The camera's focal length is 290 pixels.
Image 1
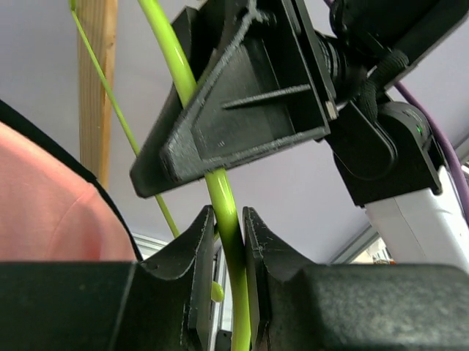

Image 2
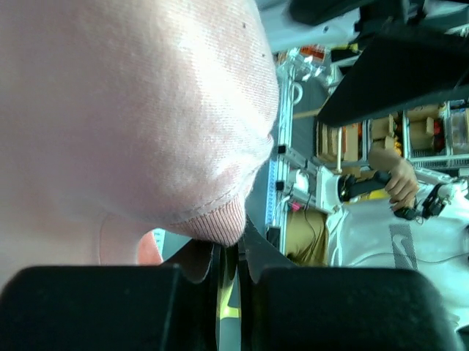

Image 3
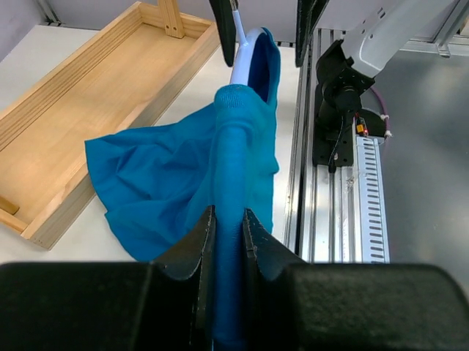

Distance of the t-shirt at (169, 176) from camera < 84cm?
yep
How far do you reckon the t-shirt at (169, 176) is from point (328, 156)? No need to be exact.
28cm
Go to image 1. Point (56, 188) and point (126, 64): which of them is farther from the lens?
point (126, 64)
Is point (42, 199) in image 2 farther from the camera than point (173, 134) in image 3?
nope
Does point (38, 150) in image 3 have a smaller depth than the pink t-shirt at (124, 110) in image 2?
nope
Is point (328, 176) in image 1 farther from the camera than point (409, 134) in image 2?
nope
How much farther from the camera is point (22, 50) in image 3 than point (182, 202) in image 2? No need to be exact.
62cm
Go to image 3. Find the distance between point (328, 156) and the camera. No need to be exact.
50cm
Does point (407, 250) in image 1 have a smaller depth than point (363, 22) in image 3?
yep
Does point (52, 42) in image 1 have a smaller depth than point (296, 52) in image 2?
yep
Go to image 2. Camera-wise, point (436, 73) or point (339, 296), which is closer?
point (339, 296)
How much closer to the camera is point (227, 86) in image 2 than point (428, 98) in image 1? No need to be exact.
39cm
